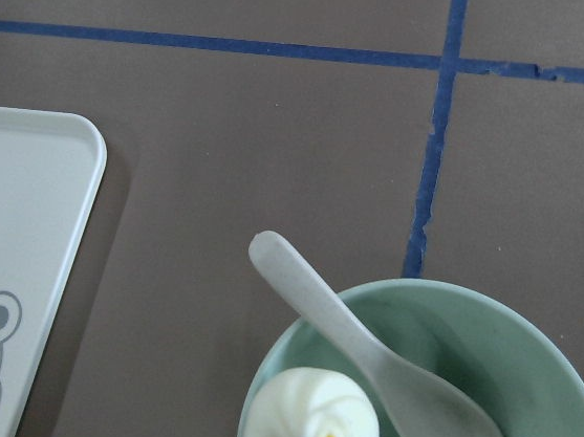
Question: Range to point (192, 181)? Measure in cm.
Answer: approximately 30.0 cm

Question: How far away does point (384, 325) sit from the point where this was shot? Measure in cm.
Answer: approximately 22.5 cm

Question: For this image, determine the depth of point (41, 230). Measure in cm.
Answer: approximately 30.7 cm

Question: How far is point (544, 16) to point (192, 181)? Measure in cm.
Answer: approximately 23.4 cm

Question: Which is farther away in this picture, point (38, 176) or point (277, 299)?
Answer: point (38, 176)

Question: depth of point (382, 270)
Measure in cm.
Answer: approximately 26.1 cm

